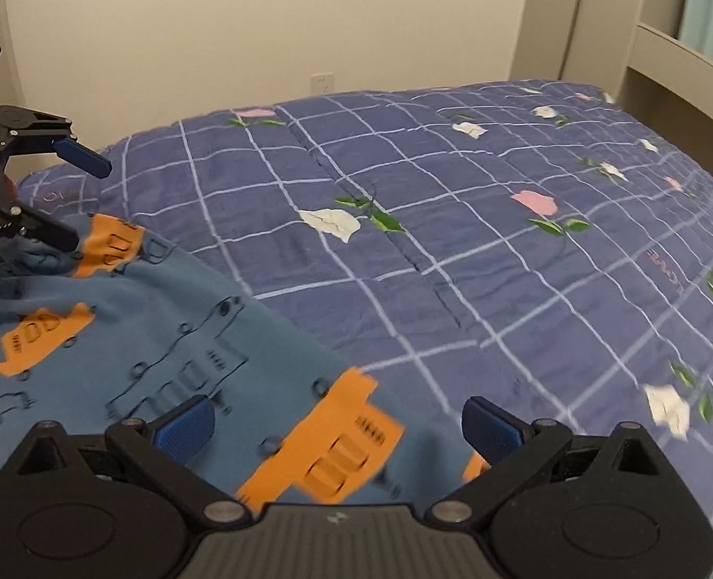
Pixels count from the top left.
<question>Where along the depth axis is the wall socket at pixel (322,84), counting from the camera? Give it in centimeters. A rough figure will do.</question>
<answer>119</answer>
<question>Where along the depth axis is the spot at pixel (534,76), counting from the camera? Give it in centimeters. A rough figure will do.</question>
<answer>140</answer>
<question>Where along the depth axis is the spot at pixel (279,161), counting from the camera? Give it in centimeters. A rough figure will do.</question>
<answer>35</answer>
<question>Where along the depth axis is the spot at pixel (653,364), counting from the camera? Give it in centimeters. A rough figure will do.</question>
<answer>22</answer>
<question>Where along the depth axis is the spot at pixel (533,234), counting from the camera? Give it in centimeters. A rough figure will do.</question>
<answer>30</answer>
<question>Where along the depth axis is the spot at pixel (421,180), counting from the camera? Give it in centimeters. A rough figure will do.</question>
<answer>34</answer>
